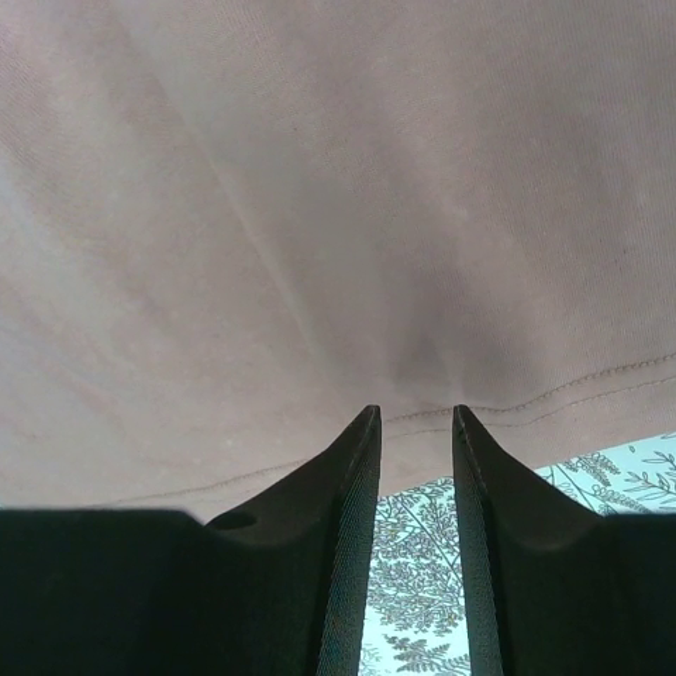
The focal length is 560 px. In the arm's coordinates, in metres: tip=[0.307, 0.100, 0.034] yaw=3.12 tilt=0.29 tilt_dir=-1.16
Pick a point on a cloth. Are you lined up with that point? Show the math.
Cloth: pixel (578, 218)
Where the gripper would land: (425, 363)
Gap right in the picture ≈ 0.038 m
Gap up in the picture ≈ 0.049 m
Picture right, in the arm's axes = (cos(yaw), sin(yaw)) = (cos(3.12), sin(3.12)) = (-1.000, 0.022)
Picture up, in the arm's axes = (-sin(yaw), cos(yaw)) = (-0.022, -1.000)
Move = gap right × picture right + gap up × picture up = 0.038 × (-1.000, 0.022) + 0.049 × (-0.022, -1.000) = (-0.039, -0.048) m
New position = tip + move = (0.307, 0.100) + (-0.039, -0.048) = (0.268, 0.052) m
Length of the move = √((-0.039)² + (-0.048)²) = 0.062 m
Lined up (within 0.02 m)? 0.062 ≥ 0.02, so no
